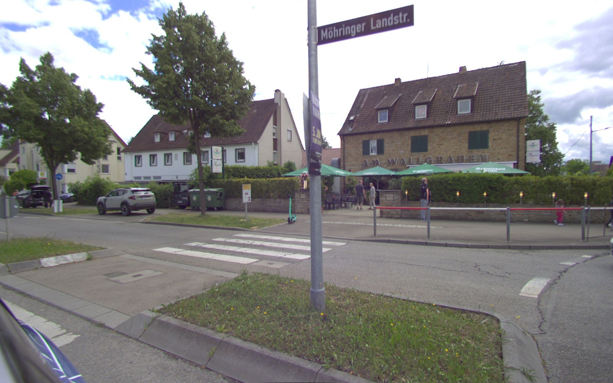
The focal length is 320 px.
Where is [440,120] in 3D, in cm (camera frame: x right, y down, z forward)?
(1154, -565, 2656)

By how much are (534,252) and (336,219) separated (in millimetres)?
8348

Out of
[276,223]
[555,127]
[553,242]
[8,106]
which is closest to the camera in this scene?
[553,242]

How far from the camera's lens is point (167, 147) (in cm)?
3787

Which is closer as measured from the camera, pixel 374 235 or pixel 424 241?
pixel 424 241

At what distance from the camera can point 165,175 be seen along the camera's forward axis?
127 ft

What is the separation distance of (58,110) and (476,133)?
3067 centimetres

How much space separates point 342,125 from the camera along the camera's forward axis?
32.2m

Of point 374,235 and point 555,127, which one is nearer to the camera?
point 374,235

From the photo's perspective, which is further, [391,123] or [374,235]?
[391,123]

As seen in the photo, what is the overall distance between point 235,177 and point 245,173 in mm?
1116

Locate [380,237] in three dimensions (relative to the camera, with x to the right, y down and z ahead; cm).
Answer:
(231, 136, 940)

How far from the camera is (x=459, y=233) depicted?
9981 mm

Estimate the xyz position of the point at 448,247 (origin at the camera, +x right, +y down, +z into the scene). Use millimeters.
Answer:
(3827, 1441, 8307)

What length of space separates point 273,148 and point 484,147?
815 inches

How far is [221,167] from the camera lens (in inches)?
852

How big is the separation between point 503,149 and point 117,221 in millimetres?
26291

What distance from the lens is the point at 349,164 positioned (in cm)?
3106

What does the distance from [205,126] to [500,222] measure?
14.5 meters

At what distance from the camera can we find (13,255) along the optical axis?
21.2 feet

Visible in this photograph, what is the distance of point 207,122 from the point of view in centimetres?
1519

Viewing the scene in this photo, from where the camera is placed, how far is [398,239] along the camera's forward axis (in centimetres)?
907

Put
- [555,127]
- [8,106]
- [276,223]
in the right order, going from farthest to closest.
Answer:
[555,127] > [8,106] > [276,223]
